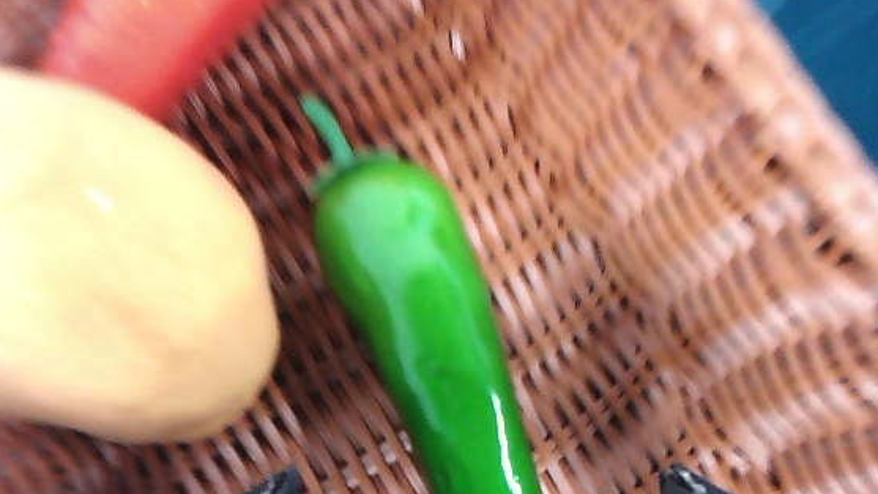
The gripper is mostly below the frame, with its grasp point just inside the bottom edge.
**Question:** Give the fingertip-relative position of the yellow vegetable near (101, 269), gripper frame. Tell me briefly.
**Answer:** That's 66 millimeters left, 40 millimeters up and 7 millimeters forward.

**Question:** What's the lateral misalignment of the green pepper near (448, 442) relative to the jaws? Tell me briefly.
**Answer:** Estimate: 7 millimeters left.

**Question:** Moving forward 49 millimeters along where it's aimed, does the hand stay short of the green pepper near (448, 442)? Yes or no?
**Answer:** no

